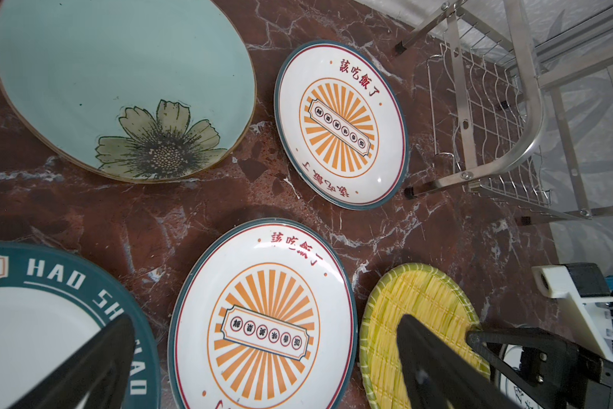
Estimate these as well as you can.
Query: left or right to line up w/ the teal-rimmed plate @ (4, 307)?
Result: Left
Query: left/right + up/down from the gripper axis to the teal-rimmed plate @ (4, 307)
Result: Left by 17.0 centimeters and down by 5.4 centimeters
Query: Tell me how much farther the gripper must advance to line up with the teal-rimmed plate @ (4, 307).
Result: Approximately 5.7 centimeters
